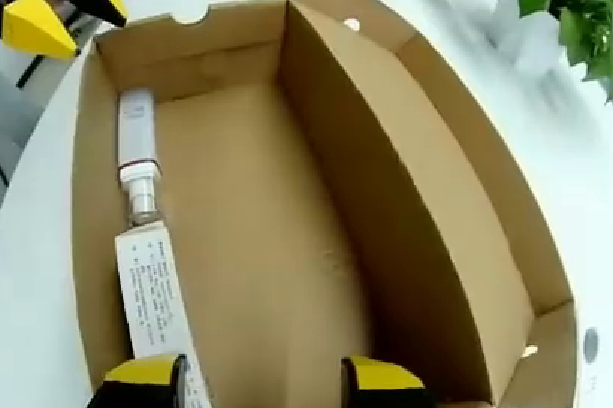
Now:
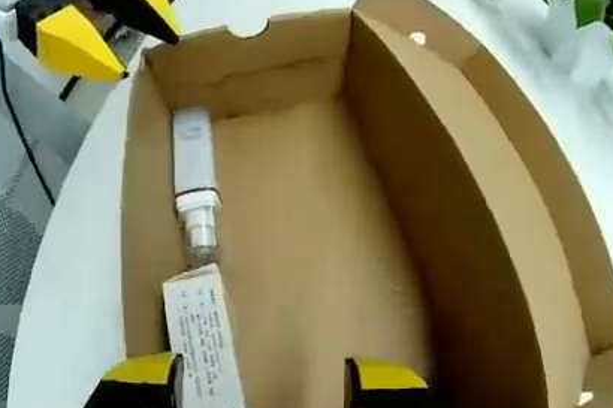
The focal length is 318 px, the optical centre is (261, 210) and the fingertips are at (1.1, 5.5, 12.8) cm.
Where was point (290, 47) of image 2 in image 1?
[229, 32]
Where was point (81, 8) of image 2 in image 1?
out of view
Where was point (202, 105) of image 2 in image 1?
[146, 87]
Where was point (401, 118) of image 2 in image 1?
[328, 95]
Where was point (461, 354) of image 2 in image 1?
[398, 316]
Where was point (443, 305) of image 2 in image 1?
[377, 272]
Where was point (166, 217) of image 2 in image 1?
[111, 188]
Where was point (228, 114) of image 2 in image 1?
[172, 96]
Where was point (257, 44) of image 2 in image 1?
[198, 30]
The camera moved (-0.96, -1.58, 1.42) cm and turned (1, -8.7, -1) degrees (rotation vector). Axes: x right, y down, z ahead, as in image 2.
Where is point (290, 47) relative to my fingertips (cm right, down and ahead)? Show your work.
Same point in image 1: (229, 32)
Lens distortion: too large to triangulate
Estimated depth ~ 20.5 cm
Right of the camera ~ 2.1 cm
Down from the camera ~ -11.7 cm
Offset = (right, down, depth) - fingertips = (2.1, -11.7, 20.5) - (1.1, 5.5, 12.8) = (1.0, -17.2, 7.7) cm
Is that point where the fingertips would close? no
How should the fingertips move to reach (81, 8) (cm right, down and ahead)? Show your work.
Same point in image 1: out of view, so can't triangulate
Estimated depth ~ 13.7 cm
Right of the camera ~ -10.7 cm
Down from the camera ~ -12.0 cm
Offset = (right, down, depth) - fingertips = (-10.7, -12.0, 13.7) - (1.1, 5.5, 12.8) = (-11.8, -17.5, 0.9) cm
Is that point where the fingertips would close? no
